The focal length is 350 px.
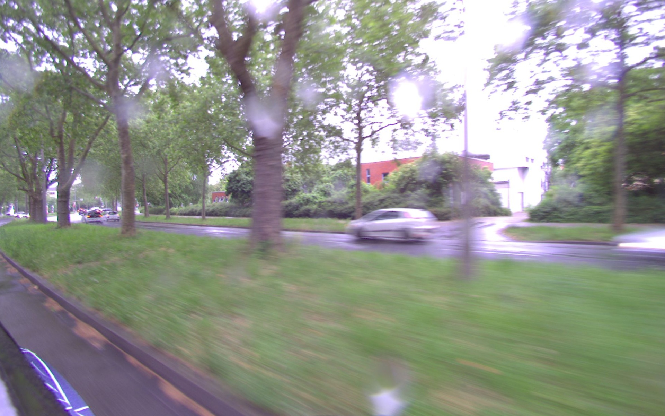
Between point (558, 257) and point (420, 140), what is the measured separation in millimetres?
13137

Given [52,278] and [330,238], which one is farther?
[330,238]

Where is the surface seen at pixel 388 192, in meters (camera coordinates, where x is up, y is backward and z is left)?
(1.33, -32.16, -5.64)

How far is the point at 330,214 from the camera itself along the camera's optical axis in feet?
104

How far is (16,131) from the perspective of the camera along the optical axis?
21.9 m

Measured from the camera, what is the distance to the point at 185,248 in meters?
13.2

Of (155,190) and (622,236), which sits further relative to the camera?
(155,190)

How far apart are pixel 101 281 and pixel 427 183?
79.3 feet

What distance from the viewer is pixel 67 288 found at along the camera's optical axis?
6646 mm

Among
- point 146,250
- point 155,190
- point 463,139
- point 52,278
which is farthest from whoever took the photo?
point 155,190

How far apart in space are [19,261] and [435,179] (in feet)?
81.4

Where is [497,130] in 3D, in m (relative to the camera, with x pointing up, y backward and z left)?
(3.83, -17.95, -8.87)

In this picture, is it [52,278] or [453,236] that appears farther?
[453,236]

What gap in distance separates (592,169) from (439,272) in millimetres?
19680

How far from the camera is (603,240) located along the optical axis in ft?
43.9

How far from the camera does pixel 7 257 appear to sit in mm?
12283

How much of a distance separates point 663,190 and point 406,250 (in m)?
23.6

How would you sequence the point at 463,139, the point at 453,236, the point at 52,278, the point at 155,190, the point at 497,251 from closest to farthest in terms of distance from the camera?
the point at 463,139 < the point at 52,278 < the point at 497,251 < the point at 453,236 < the point at 155,190

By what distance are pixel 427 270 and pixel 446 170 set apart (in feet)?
67.6

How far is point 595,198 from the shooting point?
20313mm

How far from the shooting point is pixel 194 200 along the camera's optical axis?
79.6 metres

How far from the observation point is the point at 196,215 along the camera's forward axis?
54.4 meters

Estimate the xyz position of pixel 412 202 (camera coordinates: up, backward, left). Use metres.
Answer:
(0.33, -27.74, -6.84)
